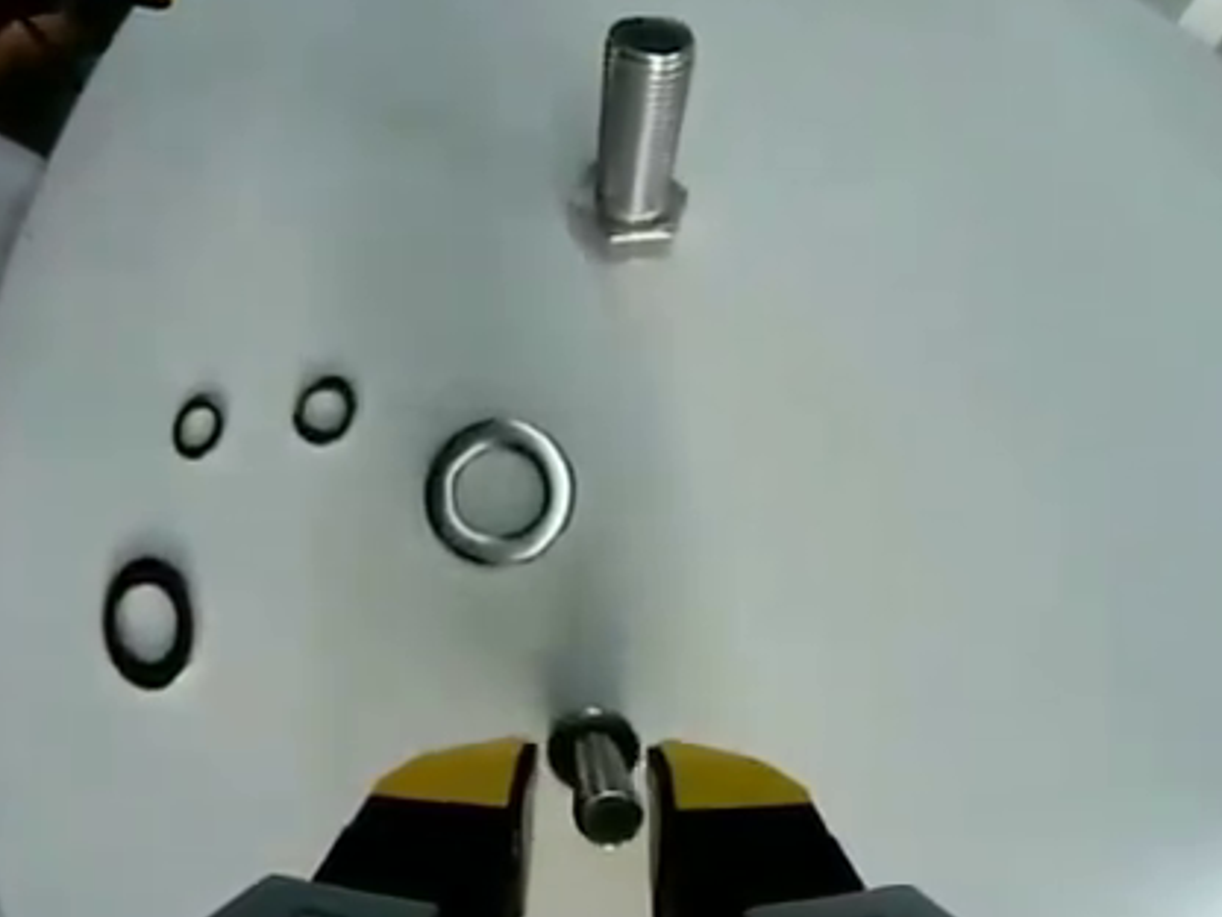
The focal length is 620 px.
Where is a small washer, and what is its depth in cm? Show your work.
Position in the image: (503, 433)
Opposite edges: (447, 545), (551, 441)
Span in pixels = √((551 − 447)² + (545 − 441)²) = 147 px
Physical span ≈ 3.5 cm
Depth = focal length × physical span ÷ span in pixels = 620 × 3.5 ÷ 147 = 14.8 cm
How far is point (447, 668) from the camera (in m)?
0.136
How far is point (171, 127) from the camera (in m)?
0.192
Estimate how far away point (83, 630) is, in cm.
13.8
